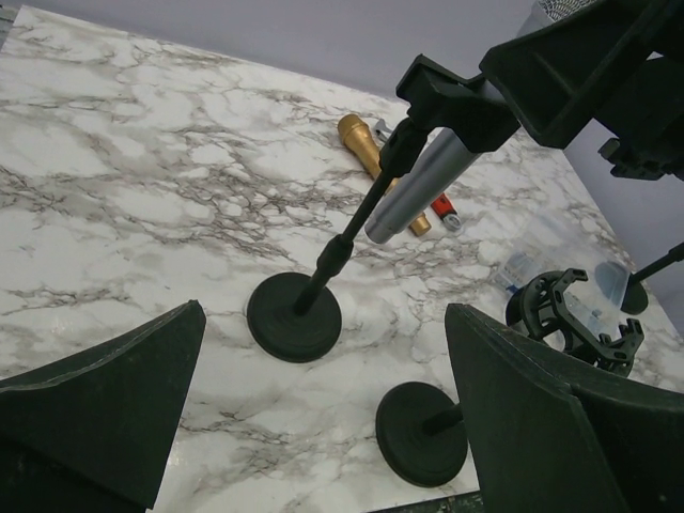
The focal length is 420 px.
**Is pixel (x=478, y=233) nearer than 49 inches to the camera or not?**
yes

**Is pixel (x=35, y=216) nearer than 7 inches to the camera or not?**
no

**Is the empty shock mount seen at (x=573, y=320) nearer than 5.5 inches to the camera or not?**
no

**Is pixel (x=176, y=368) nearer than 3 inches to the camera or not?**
no

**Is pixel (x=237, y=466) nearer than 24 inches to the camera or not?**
yes

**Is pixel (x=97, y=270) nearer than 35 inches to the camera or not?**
yes

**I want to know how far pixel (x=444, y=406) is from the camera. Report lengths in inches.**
18.8 inches

